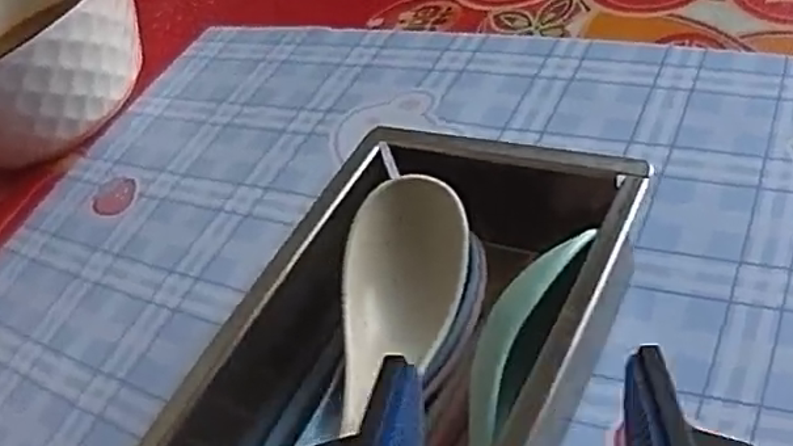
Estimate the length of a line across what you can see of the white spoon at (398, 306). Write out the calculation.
Real size ≈ 3.2 cm
Edge pixels: (344, 304), (456, 310)
Apparent size = √((456 − 344)² + (310 − 304)²) = 112 px
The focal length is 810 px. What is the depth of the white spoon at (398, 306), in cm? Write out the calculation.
Distance from the camera = focal length × real size / apparent size = 810 × 3.2 / 112 = 23.1 cm
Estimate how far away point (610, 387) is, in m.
0.22
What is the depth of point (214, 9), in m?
0.46
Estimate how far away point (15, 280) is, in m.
0.31
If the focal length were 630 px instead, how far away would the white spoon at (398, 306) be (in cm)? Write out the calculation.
Distance from the camera = focal length × real size / apparent size = 630 × 3.2 / 112 = 18.0 cm
